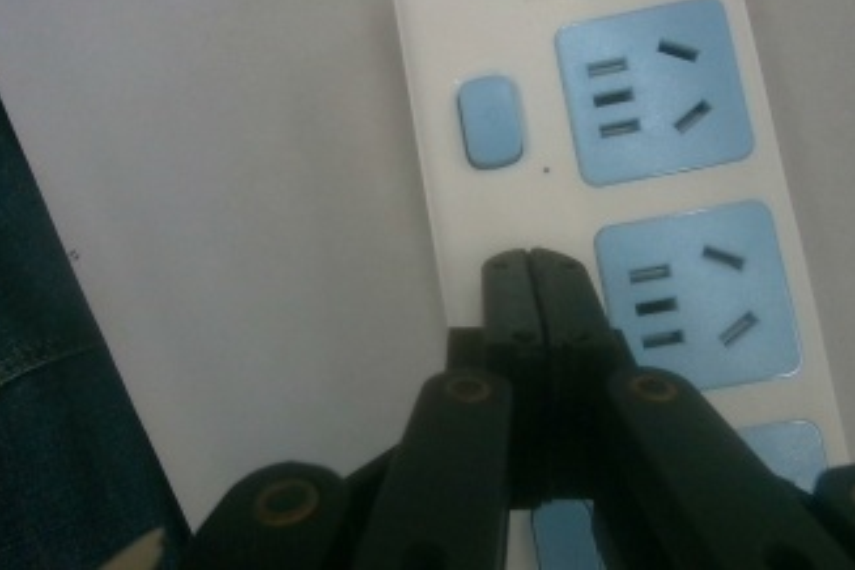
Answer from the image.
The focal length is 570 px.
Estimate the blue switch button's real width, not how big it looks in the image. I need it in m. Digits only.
0.012
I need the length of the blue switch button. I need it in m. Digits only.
0.018
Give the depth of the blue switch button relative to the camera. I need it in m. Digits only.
0.113
